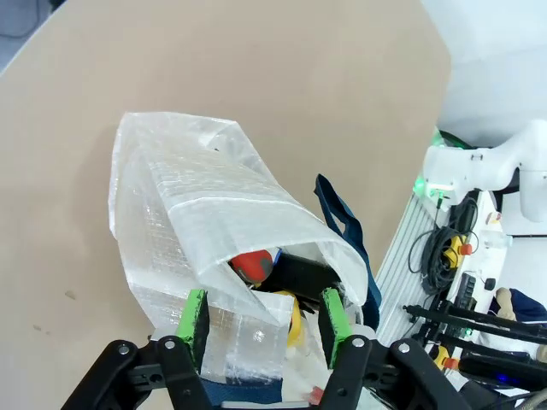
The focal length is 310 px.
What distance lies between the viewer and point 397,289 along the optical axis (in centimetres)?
73.6

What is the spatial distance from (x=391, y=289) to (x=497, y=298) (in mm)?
693

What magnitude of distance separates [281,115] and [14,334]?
403mm

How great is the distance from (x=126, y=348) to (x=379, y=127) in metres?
0.480

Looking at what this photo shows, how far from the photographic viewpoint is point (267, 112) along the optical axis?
36.3 centimetres

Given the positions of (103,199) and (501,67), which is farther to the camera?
(501,67)

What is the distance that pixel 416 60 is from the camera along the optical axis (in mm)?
526

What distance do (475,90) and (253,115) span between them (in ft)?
3.818

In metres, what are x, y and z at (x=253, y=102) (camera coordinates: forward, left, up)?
(0.354, 0.016, 0.130)

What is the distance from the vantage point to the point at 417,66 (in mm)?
528

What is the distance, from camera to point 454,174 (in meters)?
0.659

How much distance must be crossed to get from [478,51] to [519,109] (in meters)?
0.339

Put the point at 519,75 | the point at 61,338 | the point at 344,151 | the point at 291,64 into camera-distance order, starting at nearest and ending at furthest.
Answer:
the point at 61,338, the point at 291,64, the point at 344,151, the point at 519,75

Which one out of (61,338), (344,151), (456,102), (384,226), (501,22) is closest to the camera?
(61,338)

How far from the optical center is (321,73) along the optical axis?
1.313 feet

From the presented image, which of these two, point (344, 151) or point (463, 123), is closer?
point (344, 151)

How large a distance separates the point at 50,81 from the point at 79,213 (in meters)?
0.137

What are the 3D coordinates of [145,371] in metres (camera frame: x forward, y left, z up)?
(0.091, 0.042, -0.055)

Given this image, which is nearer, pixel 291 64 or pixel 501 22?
pixel 291 64

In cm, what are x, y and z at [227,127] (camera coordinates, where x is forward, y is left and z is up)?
(33.4, 4.4, 9.3)

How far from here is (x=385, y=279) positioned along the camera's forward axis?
69.9 centimetres

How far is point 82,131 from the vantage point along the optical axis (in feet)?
0.851

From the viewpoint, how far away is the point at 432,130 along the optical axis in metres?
0.565
